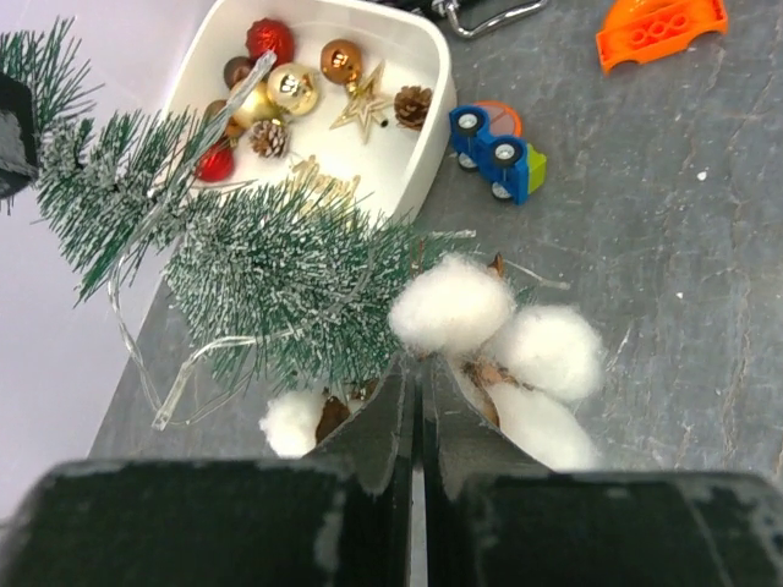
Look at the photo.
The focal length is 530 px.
width across the gold ball at (295, 94) = 57 mm
greater camera distance (the gold star, the cotton boll at (547, 345)) = the gold star
the tray depth (from camera) = 525 mm
